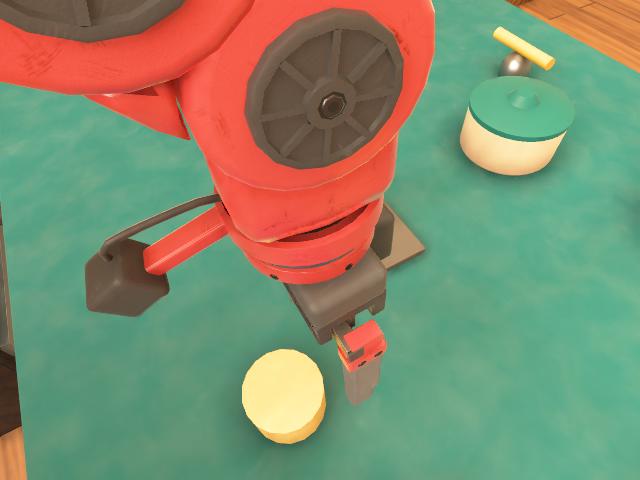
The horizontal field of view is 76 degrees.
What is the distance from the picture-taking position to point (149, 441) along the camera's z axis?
0.374 metres

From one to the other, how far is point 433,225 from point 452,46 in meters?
0.412

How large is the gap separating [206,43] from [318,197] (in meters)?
0.065

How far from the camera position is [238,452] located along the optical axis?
36.5cm

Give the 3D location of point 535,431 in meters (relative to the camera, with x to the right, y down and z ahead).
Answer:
(0.191, 0.170, 0.363)

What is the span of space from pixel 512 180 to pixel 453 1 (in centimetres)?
49.7

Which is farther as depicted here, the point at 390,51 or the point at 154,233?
the point at 154,233

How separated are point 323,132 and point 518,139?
0.467 meters

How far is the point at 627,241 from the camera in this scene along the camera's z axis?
47.3 centimetres

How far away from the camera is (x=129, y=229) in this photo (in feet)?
0.491

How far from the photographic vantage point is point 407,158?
571 mm

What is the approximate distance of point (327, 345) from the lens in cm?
41.9

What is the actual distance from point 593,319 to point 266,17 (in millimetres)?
468

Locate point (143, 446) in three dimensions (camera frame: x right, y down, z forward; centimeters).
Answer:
(-16.0, 18.8, 37.2)

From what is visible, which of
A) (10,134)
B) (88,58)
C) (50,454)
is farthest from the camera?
(10,134)

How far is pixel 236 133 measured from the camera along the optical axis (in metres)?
0.092

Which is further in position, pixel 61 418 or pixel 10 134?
pixel 10 134

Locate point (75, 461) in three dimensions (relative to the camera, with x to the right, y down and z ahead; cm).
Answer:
(-21.9, 19.9, 36.7)

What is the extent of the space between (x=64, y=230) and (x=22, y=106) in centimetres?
32.0

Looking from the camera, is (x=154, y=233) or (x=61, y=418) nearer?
(x=61, y=418)

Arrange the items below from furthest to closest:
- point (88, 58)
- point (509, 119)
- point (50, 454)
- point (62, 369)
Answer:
1. point (509, 119)
2. point (62, 369)
3. point (50, 454)
4. point (88, 58)

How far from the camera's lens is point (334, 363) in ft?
1.336

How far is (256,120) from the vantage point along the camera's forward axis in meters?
0.088
